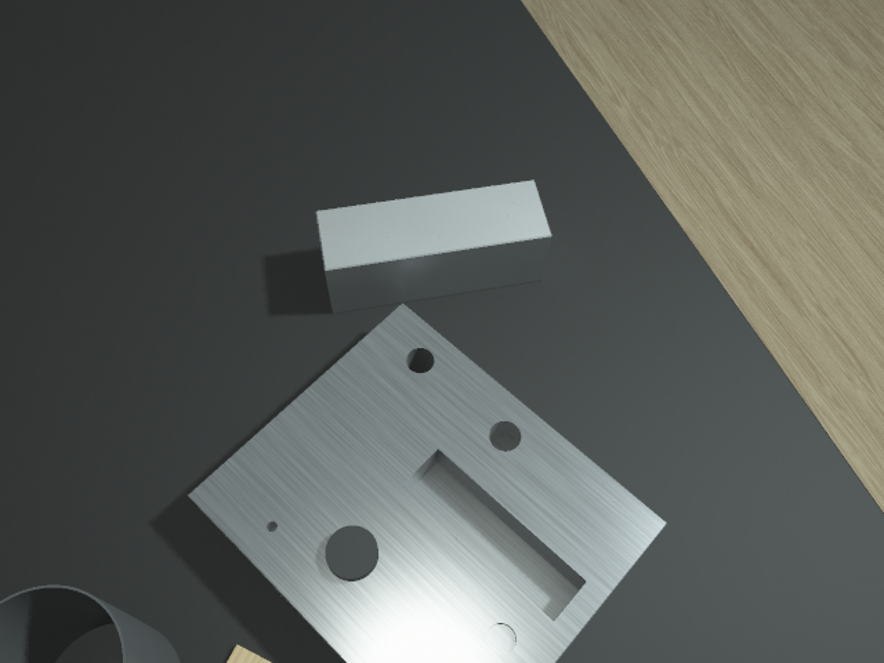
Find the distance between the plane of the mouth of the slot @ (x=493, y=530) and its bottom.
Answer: 2 centimetres
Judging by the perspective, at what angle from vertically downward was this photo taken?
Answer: 28°
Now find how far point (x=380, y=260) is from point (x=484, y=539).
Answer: 17 centimetres
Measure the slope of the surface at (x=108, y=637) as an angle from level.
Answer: 0°
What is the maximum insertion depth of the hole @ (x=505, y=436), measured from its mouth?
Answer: 2 centimetres
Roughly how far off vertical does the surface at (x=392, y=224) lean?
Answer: 90°
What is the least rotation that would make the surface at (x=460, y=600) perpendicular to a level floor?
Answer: 90°
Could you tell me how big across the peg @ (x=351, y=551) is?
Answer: 3 centimetres
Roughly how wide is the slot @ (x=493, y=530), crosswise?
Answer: 3 centimetres
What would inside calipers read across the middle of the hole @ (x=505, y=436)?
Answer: 2 centimetres
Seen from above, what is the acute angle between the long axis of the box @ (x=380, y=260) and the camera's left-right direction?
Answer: 11°
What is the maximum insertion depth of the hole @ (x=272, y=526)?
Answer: 1 centimetre
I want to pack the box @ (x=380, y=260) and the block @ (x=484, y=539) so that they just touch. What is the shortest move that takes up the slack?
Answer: 2 centimetres
